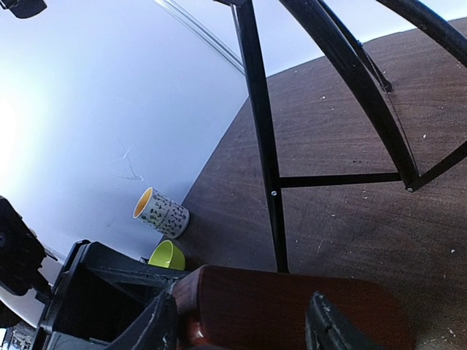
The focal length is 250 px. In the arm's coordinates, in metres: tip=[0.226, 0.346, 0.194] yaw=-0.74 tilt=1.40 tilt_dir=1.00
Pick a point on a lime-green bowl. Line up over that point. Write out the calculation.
Lime-green bowl: at (176, 259)
Going straight down, the gripper lands at: (264, 313)
Error right in the image ≈ -0.311 m
Error up in the image ≈ 0.222 m
Image right, in the arm's axes = (cos(yaw), sin(yaw)) = (cos(-0.74), sin(-0.74)) = (0.738, -0.674)
Image up, in the arm's axes = (-sin(yaw), cos(yaw)) = (0.674, 0.738)
Move = error right × image right + error up × image up = -0.311 × (0.738, -0.674) + 0.222 × (0.674, 0.738) = (-0.080, 0.373) m
Goal = tip + move = (0.226, 0.346) + (-0.080, 0.373) = (0.146, 0.719) m
Distance to move = √((-0.080)² + 0.373²) = 0.381 m
Lined up to begin with (within 0.02 m)? 0.381 ≥ 0.02, so no
